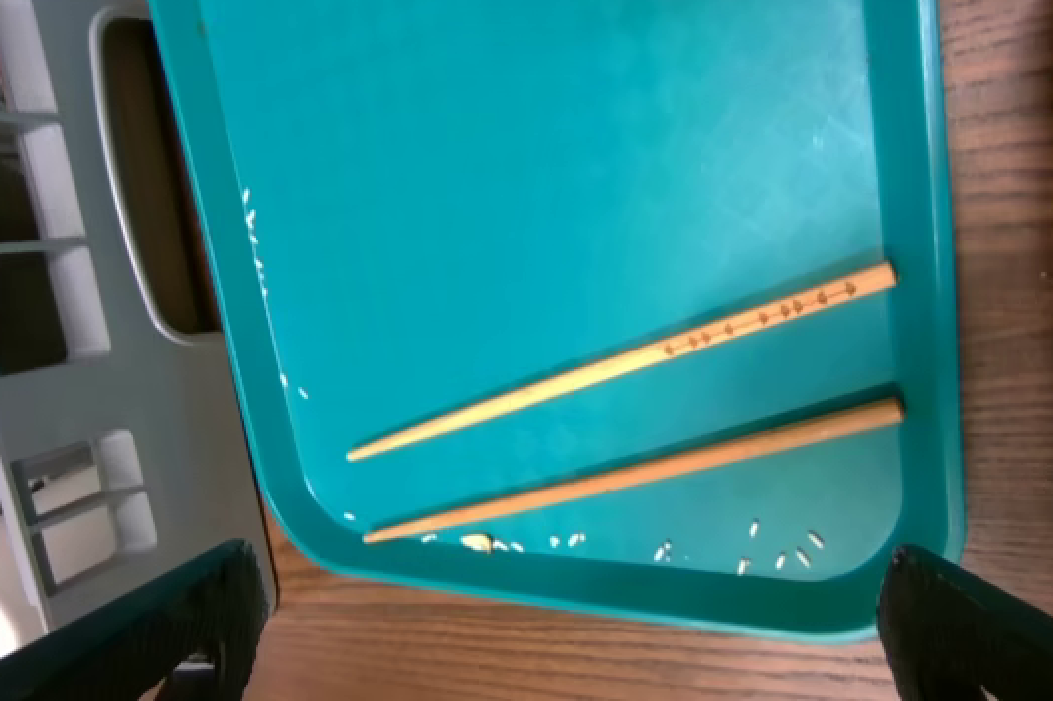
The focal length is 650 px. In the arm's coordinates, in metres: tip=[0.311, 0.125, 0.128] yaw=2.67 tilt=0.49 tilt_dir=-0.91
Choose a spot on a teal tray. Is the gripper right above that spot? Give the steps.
Teal tray: at (537, 171)
Where the gripper would land: (746, 365)
Error right in the image ≈ -0.078 m
Error up in the image ≈ 0.062 m
Image right, in the arm's axes = (cos(yaw), sin(yaw)) = (cos(2.67), sin(2.67)) = (-0.891, 0.454)
Image up, in the arm's axes = (-sin(yaw), cos(yaw)) = (-0.454, -0.891)
Move = error right · image right + error up · image up = -0.078 · (-0.891, 0.454) + 0.062 · (-0.454, -0.891) = (0.041, -0.091) m
Target = tip + move = (0.311, 0.125) + (0.041, -0.091) = (0.352, 0.034) m
Length of the move = √(0.041² + (-0.091)²) = 0.100 m
Lined up (within 0.02 m)? 0.100 ≥ 0.02, so no
